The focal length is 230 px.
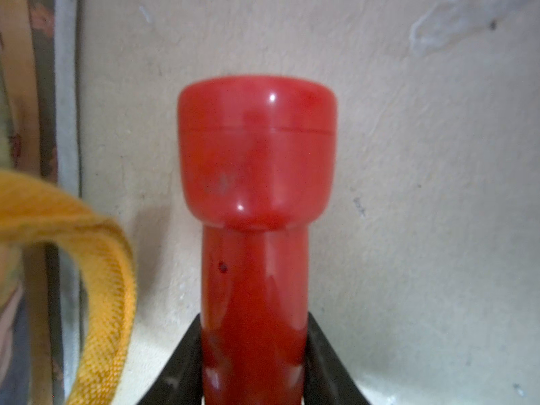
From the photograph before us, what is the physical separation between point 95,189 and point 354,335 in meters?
0.124

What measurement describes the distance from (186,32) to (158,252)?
0.084 metres

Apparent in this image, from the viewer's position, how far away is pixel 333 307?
0.086m

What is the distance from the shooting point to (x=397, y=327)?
0.083m

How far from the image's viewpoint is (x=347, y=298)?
85 millimetres

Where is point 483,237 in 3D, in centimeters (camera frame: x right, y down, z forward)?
(6.7, 1.0, 7.7)

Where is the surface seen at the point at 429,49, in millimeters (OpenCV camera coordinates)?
(48, -43, 72)

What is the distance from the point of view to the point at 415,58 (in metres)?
0.073

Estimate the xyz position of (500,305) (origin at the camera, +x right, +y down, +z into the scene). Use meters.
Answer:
(0.073, 0.031, 0.078)

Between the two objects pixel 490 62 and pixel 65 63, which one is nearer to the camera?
pixel 490 62

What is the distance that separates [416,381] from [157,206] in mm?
117

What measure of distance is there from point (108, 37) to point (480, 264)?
6.12 inches

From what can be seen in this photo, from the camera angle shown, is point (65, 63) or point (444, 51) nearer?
point (444, 51)

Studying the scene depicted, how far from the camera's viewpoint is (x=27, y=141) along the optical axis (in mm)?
96

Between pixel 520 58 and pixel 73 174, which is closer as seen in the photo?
pixel 520 58

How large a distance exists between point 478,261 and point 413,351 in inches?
1.41

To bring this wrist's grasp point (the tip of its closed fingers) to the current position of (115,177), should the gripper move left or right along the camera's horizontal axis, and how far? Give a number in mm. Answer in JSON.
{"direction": "left", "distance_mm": 64}

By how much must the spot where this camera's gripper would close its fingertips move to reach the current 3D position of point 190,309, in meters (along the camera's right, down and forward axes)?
(-0.029, -0.005, 0.004)

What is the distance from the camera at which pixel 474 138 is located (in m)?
0.073

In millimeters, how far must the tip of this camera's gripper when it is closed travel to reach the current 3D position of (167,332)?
43

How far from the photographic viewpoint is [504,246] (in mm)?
76

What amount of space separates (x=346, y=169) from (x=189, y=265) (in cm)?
7.3

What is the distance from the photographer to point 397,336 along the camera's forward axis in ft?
0.275

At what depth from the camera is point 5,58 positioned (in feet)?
0.290
